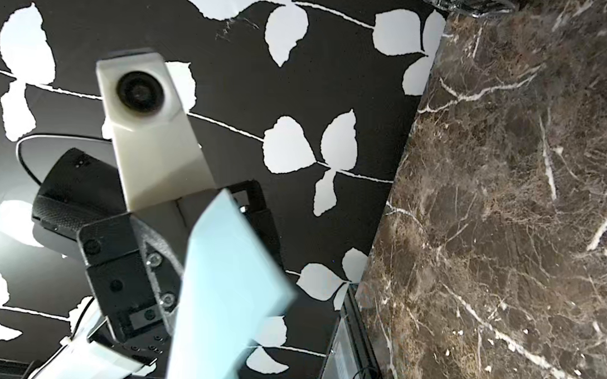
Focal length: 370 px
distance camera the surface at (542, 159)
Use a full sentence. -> The surface at (542, 159) is at a depth of 31.6 cm.
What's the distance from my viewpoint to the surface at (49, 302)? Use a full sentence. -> The camera is separated from the surface at (49, 302) by 74.4 cm.
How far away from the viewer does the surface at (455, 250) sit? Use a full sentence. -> Looking through the camera, the surface at (455, 250) is about 42.0 cm away.
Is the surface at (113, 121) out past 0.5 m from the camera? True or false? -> False.
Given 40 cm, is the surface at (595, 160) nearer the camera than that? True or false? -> True.
